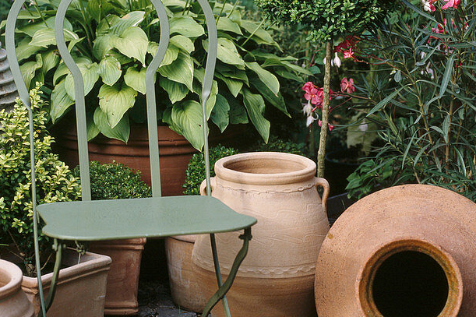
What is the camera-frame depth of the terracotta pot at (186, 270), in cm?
377.7
